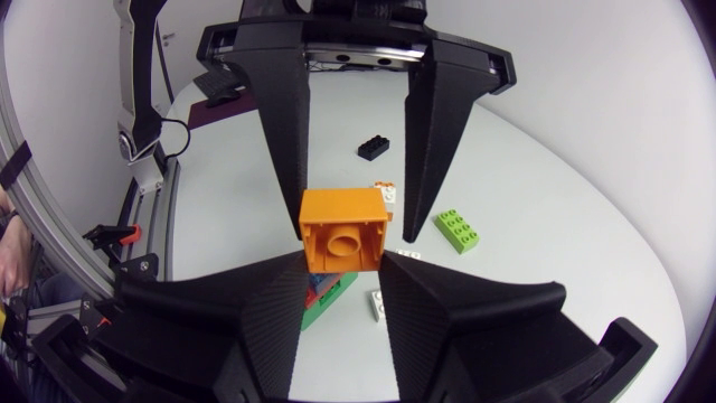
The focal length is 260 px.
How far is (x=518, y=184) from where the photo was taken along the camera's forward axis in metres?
0.424

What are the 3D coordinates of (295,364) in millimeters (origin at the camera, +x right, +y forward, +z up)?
(-54, 211, -179)

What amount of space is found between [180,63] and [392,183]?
2.870 meters

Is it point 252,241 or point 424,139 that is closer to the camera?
point 424,139

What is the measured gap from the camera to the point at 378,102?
27.64 inches

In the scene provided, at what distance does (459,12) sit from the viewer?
0.645 meters

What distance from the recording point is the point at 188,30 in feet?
6.261

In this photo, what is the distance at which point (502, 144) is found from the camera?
0.537 metres

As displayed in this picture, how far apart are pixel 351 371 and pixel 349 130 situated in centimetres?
48.1

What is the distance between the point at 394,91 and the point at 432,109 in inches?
30.00

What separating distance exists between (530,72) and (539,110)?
0.110m

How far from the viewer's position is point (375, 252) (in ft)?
0.339

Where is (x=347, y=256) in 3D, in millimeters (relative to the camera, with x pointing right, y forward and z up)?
(0, 105, -29)

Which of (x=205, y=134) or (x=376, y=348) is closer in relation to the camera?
(x=376, y=348)

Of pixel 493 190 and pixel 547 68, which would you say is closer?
pixel 493 190

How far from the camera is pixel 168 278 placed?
259 millimetres

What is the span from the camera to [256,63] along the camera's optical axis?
8.5 centimetres

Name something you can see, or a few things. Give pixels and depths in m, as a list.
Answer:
- orange brick (344, 228): 0.100 m
- green brick (459, 228): 0.320 m
